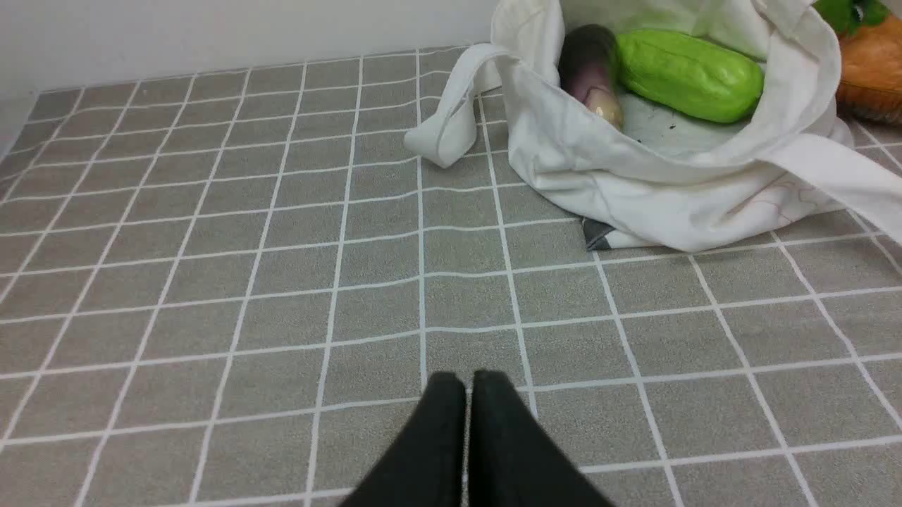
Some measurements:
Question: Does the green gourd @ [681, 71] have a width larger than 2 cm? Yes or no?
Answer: yes

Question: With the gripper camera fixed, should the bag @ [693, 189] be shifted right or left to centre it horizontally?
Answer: left

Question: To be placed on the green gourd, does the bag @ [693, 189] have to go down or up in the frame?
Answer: up

